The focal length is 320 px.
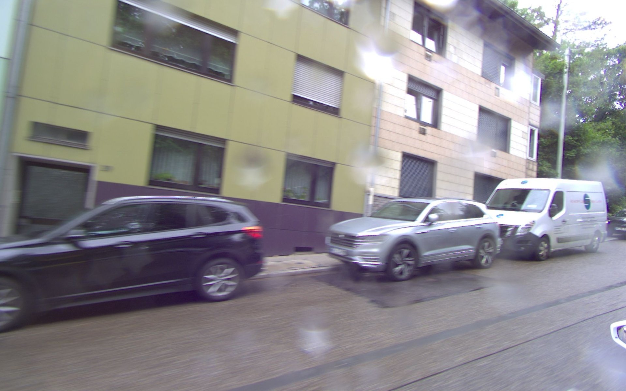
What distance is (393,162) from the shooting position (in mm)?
11002

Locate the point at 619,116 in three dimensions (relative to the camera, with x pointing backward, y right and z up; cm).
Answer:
(-4030, 3819, 980)

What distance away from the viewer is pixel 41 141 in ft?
20.8

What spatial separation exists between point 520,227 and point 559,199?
6.64 feet

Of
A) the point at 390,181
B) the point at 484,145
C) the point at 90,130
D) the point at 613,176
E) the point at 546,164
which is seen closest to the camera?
the point at 90,130

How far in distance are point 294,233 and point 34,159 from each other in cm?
598

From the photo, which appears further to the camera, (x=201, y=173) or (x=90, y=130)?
(x=201, y=173)

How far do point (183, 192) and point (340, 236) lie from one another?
3.88 m

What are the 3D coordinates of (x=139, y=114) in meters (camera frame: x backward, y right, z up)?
(-7.16, -3.92, 1.79)

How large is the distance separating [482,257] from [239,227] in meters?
6.07

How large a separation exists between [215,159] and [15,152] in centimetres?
389

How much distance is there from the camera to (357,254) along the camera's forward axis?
6.40 metres

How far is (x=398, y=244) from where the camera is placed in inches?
255

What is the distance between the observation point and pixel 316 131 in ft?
31.1

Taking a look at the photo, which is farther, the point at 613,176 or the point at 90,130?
the point at 613,176

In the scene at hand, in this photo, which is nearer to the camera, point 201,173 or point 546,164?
point 201,173

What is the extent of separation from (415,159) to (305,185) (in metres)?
4.47

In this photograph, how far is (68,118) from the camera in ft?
21.6

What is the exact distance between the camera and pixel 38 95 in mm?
6352

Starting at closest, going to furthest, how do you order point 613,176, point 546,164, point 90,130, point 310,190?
point 90,130 → point 310,190 → point 546,164 → point 613,176

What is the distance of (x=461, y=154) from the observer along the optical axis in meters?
12.8

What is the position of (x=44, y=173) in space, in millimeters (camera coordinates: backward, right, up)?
(-6663, -5625, 478)

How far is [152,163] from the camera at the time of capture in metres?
7.80
